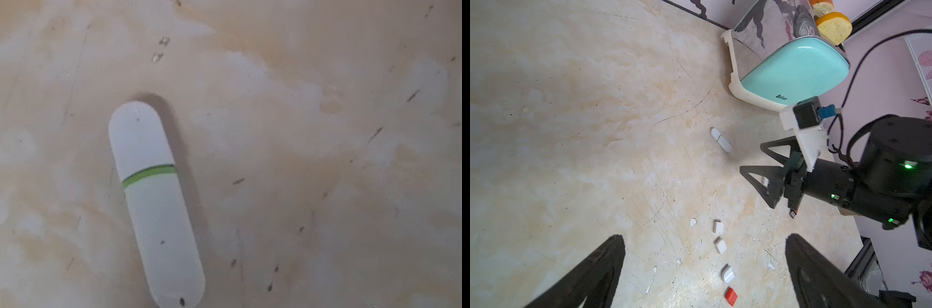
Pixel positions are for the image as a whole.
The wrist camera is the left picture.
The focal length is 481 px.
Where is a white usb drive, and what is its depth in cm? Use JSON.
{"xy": [156, 205], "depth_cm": 14.4}
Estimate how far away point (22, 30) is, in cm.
15.8
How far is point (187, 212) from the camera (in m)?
0.15
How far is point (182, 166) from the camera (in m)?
0.15
